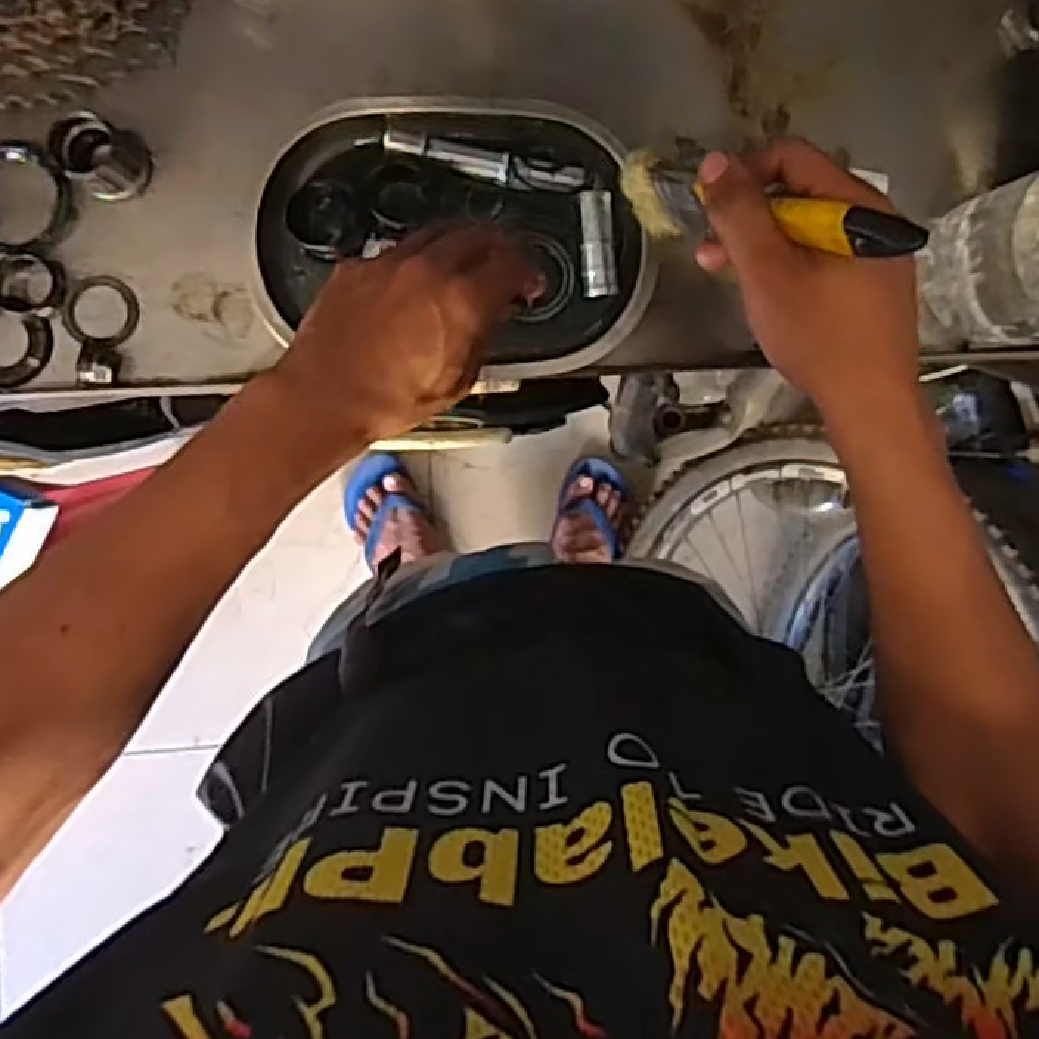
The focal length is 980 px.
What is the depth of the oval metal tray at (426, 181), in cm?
55.4
